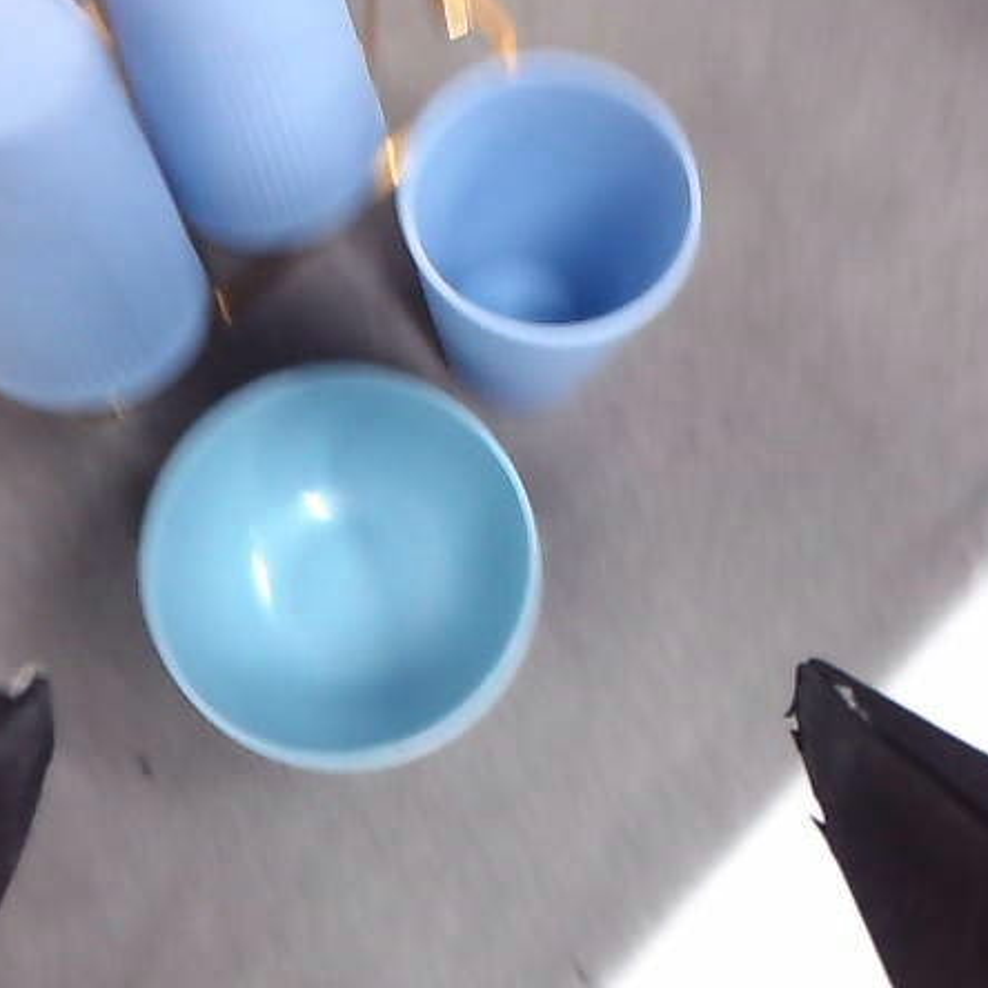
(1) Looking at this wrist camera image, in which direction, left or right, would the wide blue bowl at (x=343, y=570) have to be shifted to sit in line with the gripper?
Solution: right
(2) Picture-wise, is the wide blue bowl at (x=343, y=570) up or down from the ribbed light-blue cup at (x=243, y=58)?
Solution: down
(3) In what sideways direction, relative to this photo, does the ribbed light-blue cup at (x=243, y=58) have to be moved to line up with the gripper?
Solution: right
